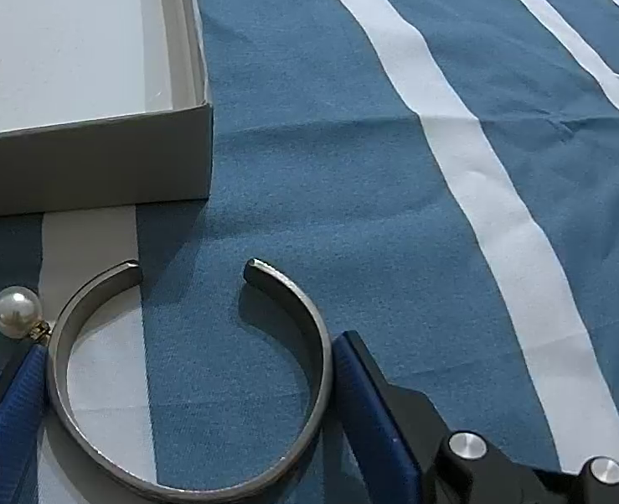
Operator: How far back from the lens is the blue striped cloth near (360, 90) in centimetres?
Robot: 19.2 centimetres
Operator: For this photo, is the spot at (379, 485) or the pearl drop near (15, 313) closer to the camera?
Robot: the spot at (379, 485)
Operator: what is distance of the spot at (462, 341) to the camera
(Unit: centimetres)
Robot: 13.8 centimetres
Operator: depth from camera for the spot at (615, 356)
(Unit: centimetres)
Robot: 14.4 centimetres
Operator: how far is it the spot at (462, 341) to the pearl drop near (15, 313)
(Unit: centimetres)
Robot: 11.7 centimetres
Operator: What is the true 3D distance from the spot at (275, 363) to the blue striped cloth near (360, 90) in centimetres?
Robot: 11.4 centimetres
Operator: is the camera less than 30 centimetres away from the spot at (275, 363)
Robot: yes
